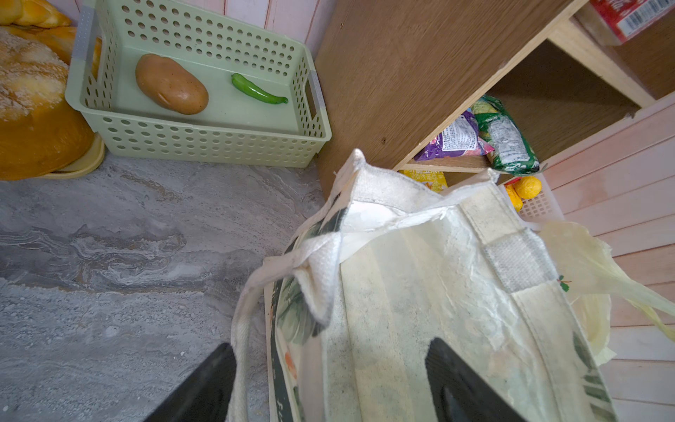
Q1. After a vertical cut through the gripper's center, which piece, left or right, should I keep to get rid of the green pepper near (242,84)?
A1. right

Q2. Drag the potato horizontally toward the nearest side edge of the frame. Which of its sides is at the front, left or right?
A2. left

